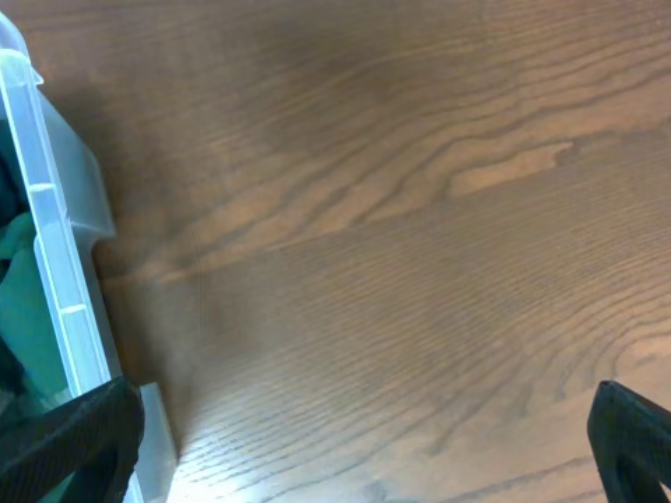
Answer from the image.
In the gripper's forward direction, the gap from the tips to the bin at pixel (55, 266) measures 85 millimeters.
The bin at pixel (55, 266) is positioned to the gripper's left.
